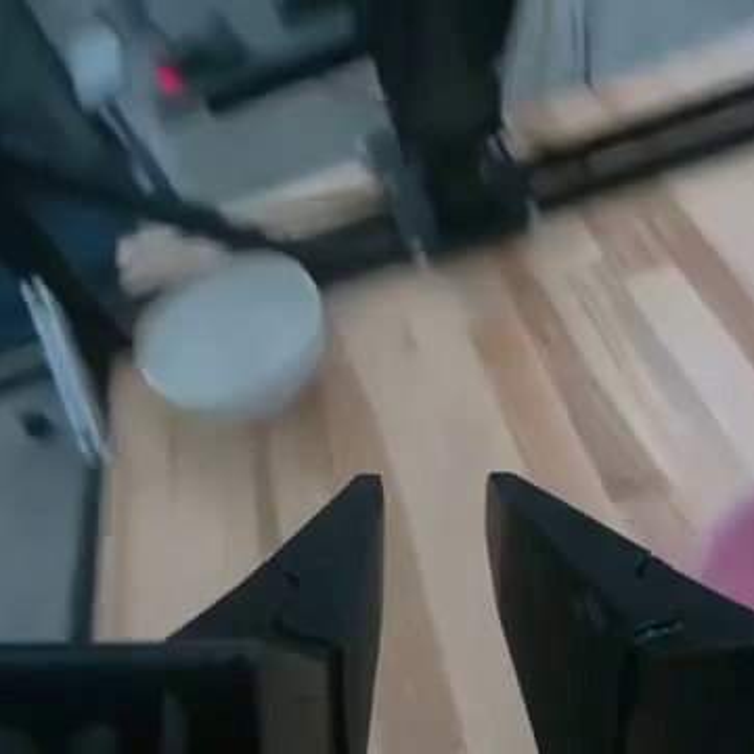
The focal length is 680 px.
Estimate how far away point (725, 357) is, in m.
0.48
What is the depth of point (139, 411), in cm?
59.9
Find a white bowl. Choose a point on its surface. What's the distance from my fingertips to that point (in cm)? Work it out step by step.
Where the fingertips would meet: at (434, 496), depth ≈ 10.9 cm
White bowl: at (229, 338), depth ≈ 56.1 cm
Ahead = object depth − fingertip depth = 56.1 − 10.9 = 45.2 cm
Right of the fingertips ≈ -12.5 cm
Down from the fingertips ≈ -5.4 cm
Total distance = √(ahead² + right² + down²) = √(45.2² + (-12.5)² + (-5.4)²) = 47.2 cm
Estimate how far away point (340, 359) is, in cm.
57.8
